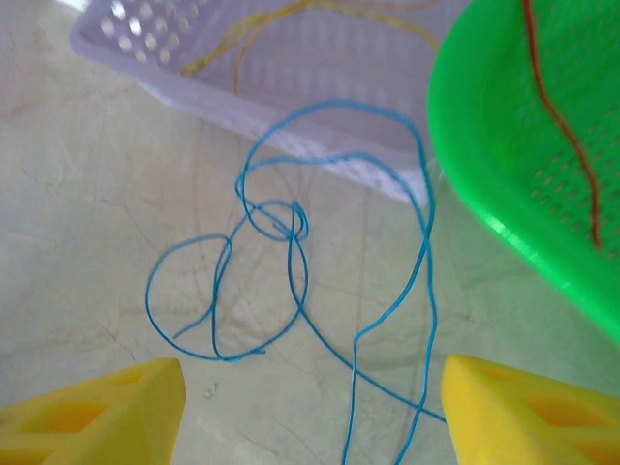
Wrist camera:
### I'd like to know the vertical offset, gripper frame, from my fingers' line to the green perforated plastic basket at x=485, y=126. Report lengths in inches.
up by 1.8

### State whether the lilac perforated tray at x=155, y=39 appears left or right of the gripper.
left

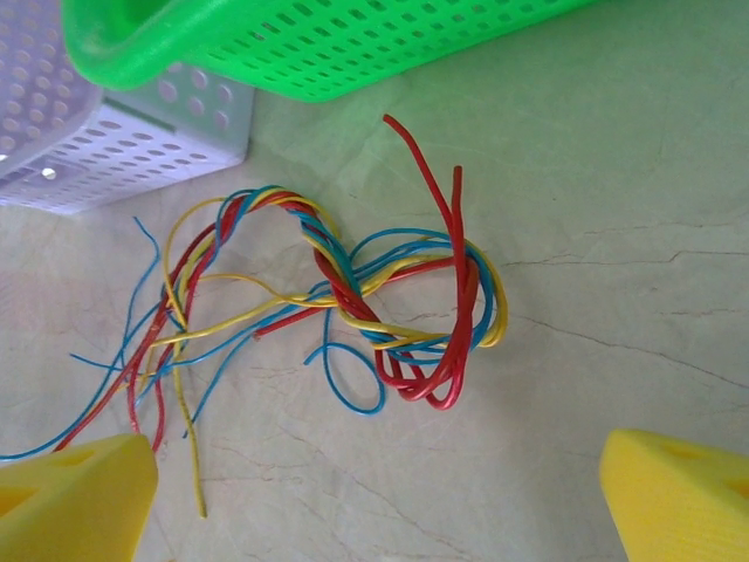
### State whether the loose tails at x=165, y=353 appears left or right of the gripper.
left

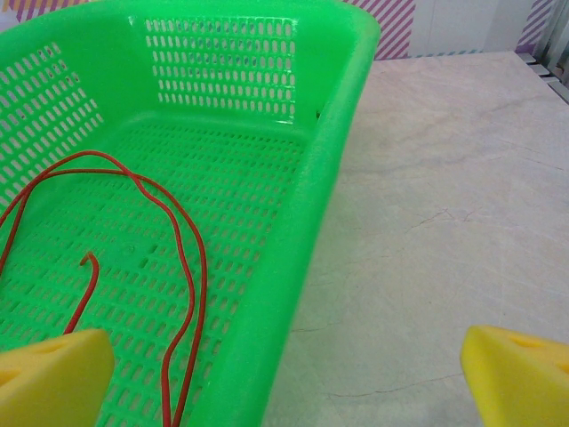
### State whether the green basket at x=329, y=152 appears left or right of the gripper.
right

